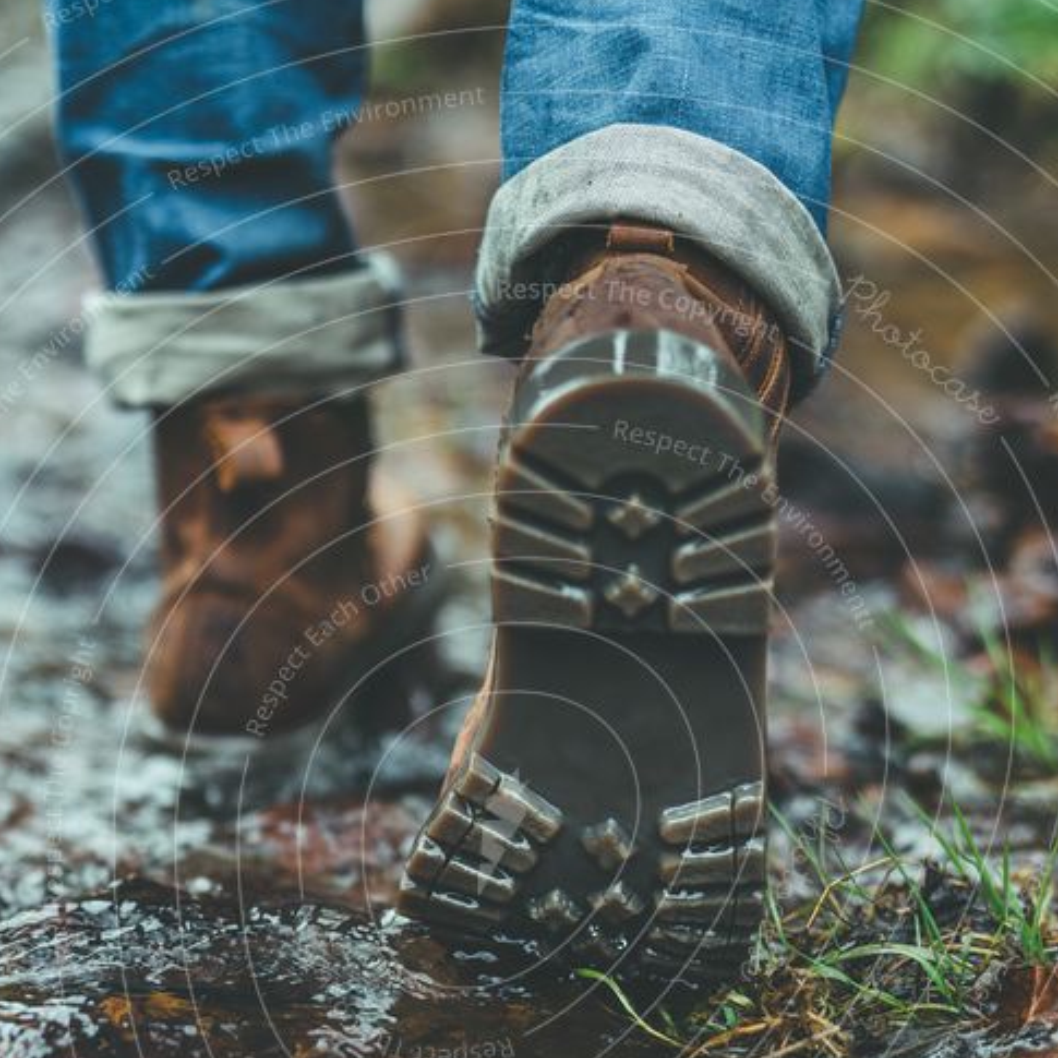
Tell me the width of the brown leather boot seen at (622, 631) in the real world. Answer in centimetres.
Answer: 10.4 centimetres
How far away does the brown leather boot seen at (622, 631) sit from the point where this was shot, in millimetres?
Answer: 953 millimetres
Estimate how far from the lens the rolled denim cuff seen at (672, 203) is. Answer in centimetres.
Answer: 96.2 centimetres
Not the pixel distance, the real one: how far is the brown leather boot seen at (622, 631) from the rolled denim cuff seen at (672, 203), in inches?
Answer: 6.7 inches
